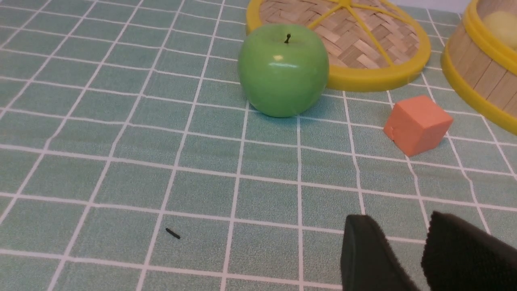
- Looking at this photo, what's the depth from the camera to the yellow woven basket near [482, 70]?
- about 361 mm
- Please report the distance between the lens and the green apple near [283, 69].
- about 283 mm
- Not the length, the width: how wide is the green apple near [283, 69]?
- about 75 mm
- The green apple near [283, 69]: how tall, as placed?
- about 69 mm
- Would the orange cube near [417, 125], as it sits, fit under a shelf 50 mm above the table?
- yes
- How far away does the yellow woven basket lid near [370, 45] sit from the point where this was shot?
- about 387 mm
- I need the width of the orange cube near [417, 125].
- about 53 mm
